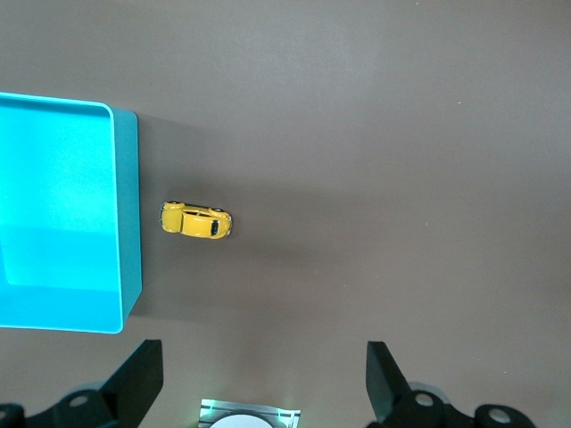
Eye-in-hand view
the point at (143,377) vs the car at (195,220) nearer camera: The point at (143,377).
the point at (415,274) vs the point at (303,99) nearer camera: The point at (303,99).
the point at (210,48) vs the point at (156,254) nearer camera: The point at (210,48).
